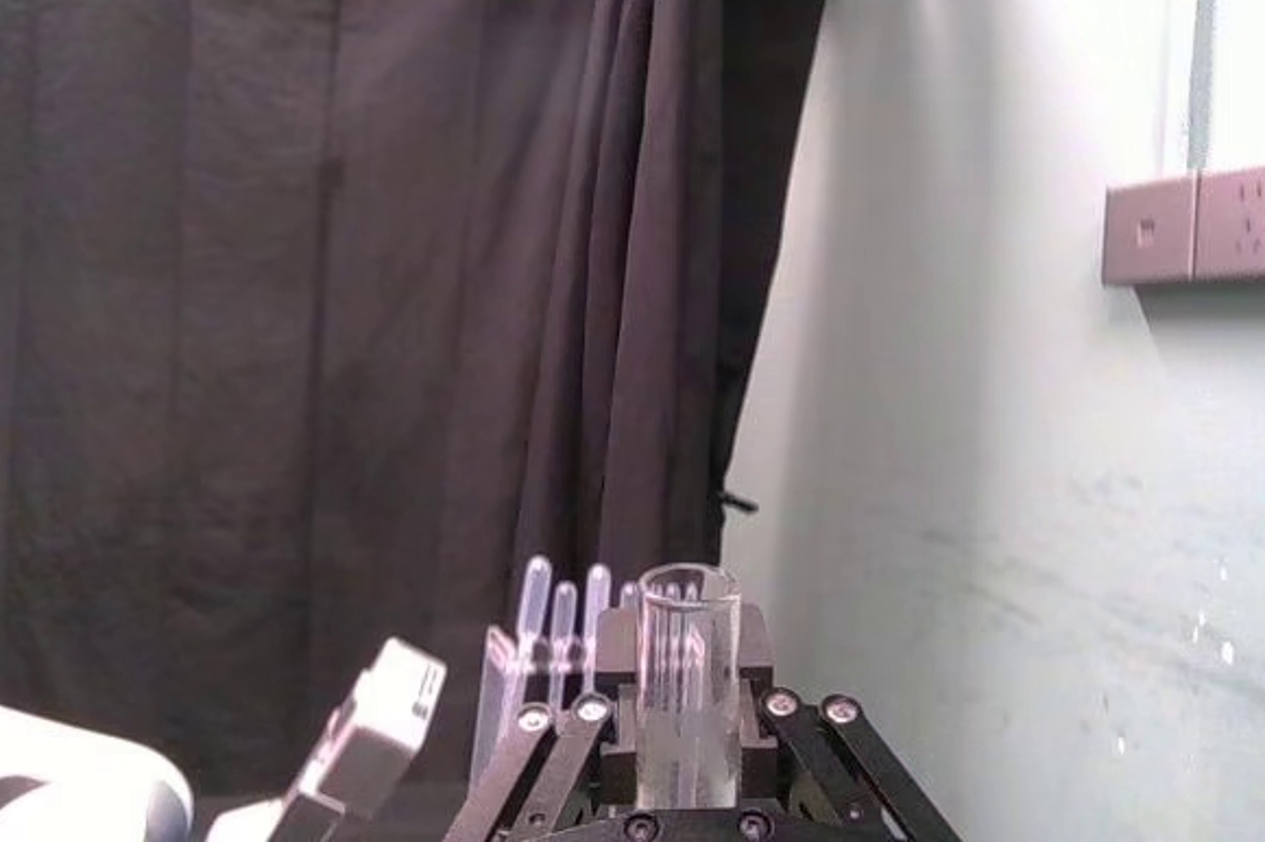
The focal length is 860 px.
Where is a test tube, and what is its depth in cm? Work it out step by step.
Position in the image: (703, 742)
Endpoints: (640, 686), (738, 686)
Span in pixels = 738 − 640 = 98 px
Actual span ≈ 1.7 cm
Depth = focal length × actual span ÷ span in pixels = 860 × 1.7 ÷ 98 = 14.9 cm
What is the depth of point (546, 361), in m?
1.120
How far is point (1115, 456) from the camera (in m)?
0.809
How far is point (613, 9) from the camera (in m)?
1.203
